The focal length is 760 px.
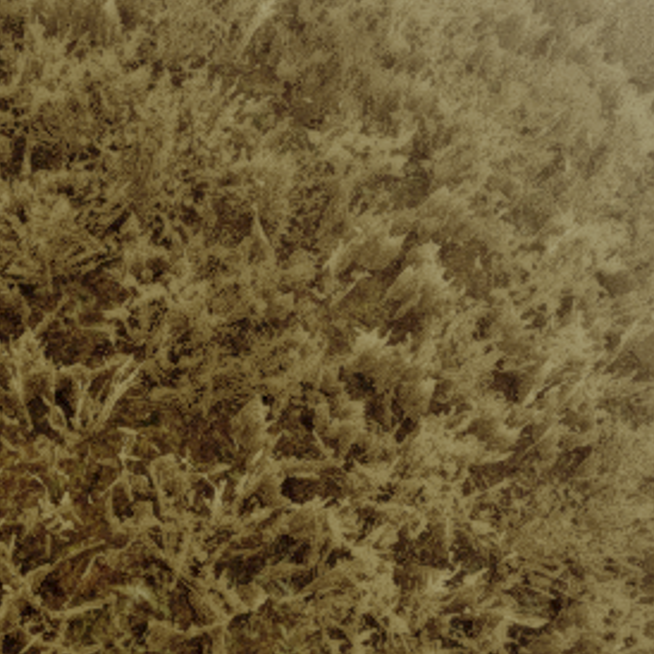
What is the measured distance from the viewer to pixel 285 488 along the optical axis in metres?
3.35

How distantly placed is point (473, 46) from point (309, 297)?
2.16 metres

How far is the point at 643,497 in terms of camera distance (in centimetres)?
361

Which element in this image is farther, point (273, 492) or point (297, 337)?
point (297, 337)

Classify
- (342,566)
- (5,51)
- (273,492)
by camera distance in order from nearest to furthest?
(342,566)
(273,492)
(5,51)

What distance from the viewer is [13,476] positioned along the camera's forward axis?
3.01 meters

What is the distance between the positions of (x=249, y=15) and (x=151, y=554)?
2956 millimetres

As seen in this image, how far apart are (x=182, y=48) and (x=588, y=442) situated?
284cm

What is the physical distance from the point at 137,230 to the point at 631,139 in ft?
10.9

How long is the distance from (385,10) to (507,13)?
0.81 metres

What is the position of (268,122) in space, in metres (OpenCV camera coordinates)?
(-0.29, -1.09, 4.20)

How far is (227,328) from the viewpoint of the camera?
11.6 ft

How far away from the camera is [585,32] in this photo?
5240 mm

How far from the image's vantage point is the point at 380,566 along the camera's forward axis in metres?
2.90

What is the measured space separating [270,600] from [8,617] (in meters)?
0.97

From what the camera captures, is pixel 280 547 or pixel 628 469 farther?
pixel 628 469

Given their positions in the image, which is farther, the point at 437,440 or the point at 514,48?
the point at 514,48

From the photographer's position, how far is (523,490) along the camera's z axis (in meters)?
3.76

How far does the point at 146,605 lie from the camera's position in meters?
2.96

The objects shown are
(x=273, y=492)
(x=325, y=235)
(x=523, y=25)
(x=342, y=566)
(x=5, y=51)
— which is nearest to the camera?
(x=342, y=566)

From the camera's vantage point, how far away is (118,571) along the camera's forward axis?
9.78 ft

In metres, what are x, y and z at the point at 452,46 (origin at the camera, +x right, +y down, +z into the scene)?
(0.80, -1.74, 4.75)

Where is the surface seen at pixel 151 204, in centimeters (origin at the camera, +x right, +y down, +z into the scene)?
(-75, -53, 348)
